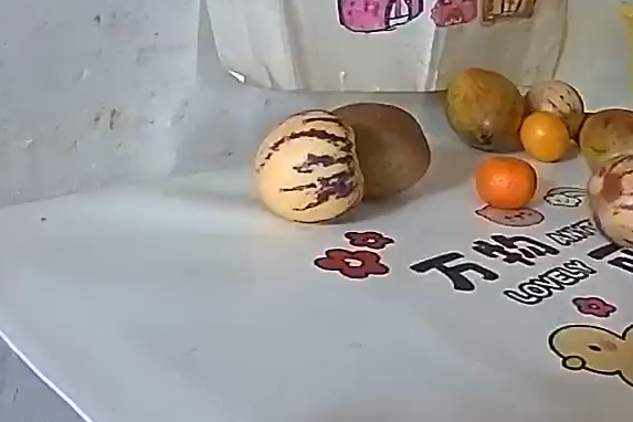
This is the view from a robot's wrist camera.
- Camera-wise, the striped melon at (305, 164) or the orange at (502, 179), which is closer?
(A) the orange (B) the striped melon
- (B)
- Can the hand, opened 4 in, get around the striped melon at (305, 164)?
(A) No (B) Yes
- (B)
